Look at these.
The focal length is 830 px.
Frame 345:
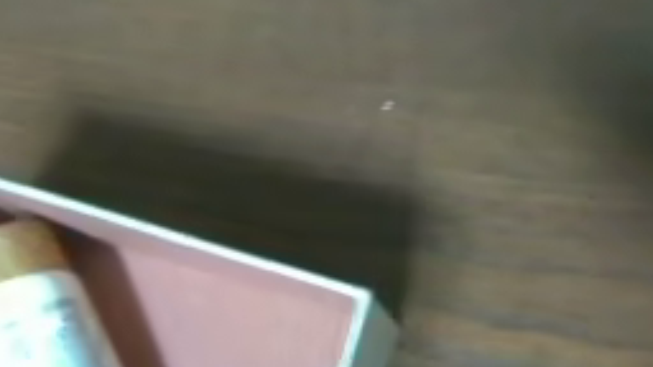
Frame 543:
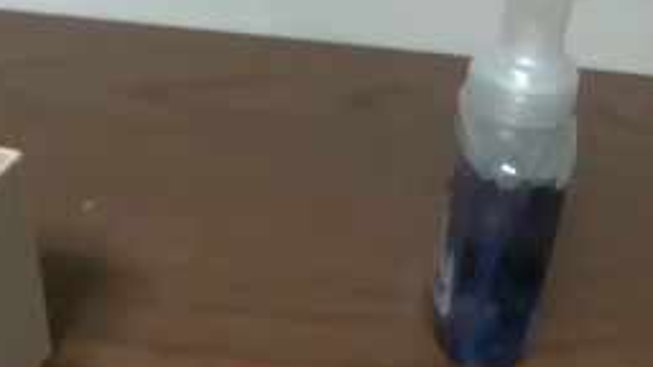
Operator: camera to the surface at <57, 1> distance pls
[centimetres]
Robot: 61.4 cm
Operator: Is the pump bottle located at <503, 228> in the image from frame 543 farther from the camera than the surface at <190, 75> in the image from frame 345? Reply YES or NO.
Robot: NO
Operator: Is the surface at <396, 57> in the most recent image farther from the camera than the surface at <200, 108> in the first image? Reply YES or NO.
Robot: YES
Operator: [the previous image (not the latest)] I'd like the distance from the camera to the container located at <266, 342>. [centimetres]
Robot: 36.7 cm
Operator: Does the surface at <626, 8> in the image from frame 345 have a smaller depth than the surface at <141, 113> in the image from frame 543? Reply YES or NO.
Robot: YES
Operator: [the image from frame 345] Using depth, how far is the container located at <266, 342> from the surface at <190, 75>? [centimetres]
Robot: 13.7 cm
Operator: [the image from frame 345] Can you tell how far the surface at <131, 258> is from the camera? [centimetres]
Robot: 39.1 cm
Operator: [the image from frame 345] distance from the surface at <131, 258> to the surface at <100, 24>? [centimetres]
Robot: 12.4 cm
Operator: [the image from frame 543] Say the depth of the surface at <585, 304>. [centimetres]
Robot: 38.3 cm
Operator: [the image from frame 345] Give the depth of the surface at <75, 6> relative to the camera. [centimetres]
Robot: 43.7 cm
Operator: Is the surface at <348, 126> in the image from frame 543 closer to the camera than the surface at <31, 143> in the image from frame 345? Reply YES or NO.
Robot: NO
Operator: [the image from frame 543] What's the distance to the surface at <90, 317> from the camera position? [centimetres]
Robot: 36.2 cm
